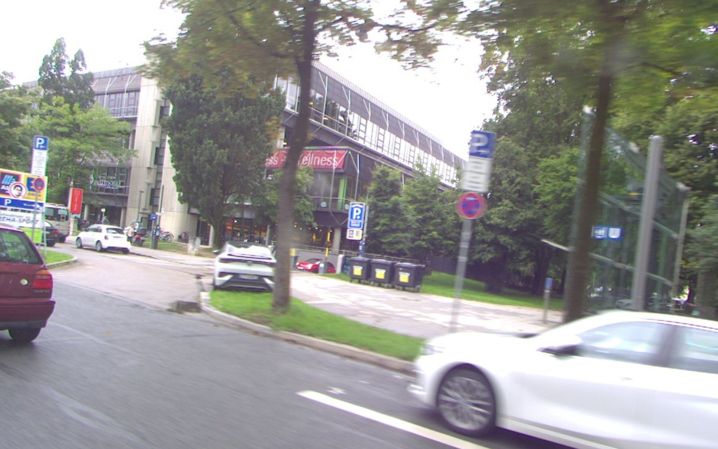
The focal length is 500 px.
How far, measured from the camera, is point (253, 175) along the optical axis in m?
36.9

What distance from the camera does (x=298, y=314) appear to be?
10293 millimetres

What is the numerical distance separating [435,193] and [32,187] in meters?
24.3

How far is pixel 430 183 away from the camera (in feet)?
119

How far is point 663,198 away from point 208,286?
49.7 feet

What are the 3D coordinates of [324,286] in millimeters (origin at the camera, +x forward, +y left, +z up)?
(22038, 1485, -2620)

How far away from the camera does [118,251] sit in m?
31.8

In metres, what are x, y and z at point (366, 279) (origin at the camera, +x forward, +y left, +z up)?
(25.14, -0.39, -2.67)

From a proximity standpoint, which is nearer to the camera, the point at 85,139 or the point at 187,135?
the point at 187,135

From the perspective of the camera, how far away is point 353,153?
43.0m

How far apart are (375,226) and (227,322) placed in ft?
69.6

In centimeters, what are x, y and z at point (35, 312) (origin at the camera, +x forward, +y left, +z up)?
(539, 332, -89)

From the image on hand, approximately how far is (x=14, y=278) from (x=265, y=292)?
29.5ft

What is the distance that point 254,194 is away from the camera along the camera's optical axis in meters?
37.6

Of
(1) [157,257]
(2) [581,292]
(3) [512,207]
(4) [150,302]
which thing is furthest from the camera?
(3) [512,207]

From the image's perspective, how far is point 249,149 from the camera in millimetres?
37395

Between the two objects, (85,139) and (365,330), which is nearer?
(365,330)

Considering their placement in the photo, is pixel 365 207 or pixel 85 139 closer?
pixel 365 207

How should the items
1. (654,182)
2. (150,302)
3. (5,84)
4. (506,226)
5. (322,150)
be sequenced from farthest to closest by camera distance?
(322,150), (506,226), (5,84), (654,182), (150,302)

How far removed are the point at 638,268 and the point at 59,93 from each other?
189 ft

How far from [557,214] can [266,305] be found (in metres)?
22.5

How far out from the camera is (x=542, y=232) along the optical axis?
3558 cm

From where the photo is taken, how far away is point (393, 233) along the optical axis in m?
30.7
